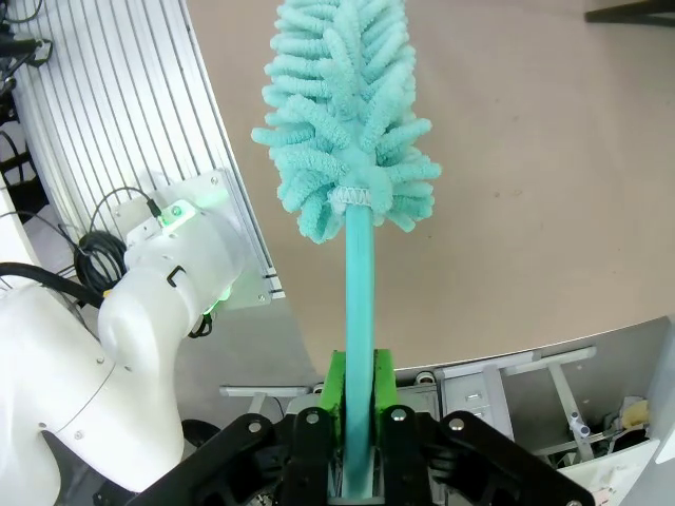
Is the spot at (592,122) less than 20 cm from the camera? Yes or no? no
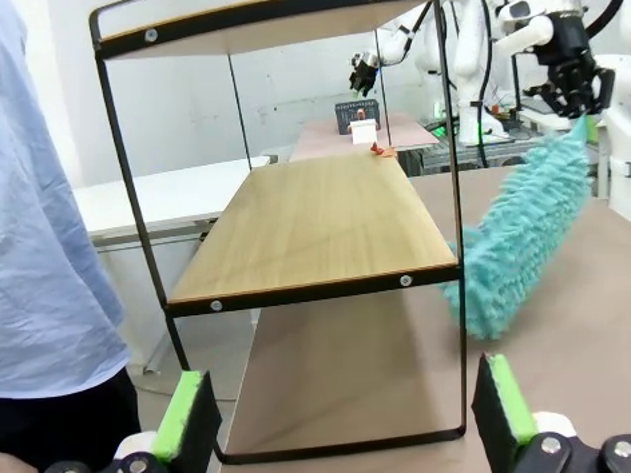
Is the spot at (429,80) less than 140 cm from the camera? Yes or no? no
